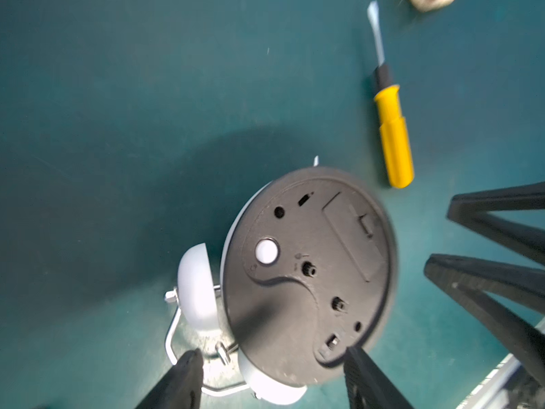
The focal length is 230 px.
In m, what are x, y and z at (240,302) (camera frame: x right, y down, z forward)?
(-0.016, 0.046, 0.110)

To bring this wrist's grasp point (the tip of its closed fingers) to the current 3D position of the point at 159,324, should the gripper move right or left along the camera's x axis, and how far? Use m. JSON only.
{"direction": "left", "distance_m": 0.074}

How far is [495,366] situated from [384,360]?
0.660 ft

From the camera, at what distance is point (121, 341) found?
0.137 m

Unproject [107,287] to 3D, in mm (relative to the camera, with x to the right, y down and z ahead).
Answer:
(-99, 47, 136)

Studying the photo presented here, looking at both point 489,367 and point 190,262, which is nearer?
point 190,262

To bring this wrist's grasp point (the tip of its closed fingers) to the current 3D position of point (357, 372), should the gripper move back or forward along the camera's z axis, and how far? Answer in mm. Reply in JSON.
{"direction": "back", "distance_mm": 19}

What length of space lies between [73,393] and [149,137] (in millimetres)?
148

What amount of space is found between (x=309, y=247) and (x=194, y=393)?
3.08 inches

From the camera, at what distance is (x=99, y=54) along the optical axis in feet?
0.456

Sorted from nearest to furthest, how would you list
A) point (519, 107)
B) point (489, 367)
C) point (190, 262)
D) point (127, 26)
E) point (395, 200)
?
point (190, 262) → point (127, 26) → point (395, 200) → point (489, 367) → point (519, 107)

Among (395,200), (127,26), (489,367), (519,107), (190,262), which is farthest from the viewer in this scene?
(519,107)

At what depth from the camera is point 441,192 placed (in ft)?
0.804

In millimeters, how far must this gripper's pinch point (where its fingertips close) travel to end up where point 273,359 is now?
27

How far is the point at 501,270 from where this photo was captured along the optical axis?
101mm

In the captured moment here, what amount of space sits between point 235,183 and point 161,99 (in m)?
0.067

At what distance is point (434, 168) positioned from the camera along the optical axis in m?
0.241

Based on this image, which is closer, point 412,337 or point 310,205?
point 310,205

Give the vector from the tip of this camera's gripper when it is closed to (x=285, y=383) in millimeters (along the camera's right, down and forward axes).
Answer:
(5, 30, 21)

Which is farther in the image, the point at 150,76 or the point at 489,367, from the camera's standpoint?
the point at 489,367

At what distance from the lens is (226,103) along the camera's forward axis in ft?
0.539

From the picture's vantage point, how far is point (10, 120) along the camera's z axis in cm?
12.4

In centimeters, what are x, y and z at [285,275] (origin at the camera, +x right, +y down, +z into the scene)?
(0.7, 3.6, 11.9)

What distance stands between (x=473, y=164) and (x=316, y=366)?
28.6 centimetres

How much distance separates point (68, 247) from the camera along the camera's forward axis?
13.0 centimetres

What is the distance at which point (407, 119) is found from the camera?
0.747 feet

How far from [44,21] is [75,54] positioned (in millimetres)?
18
